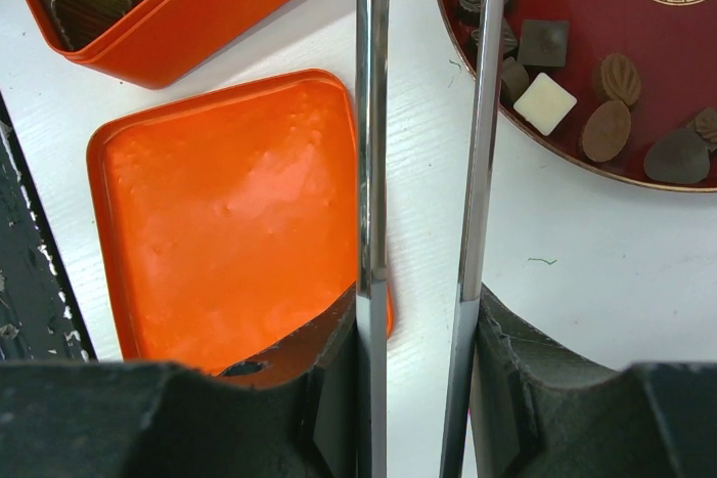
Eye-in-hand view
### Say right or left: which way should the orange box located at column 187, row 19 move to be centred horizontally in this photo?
right

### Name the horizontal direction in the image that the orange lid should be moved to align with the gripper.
right

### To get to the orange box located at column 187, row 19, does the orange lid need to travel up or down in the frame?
up

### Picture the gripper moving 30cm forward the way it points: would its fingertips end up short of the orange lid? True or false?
false

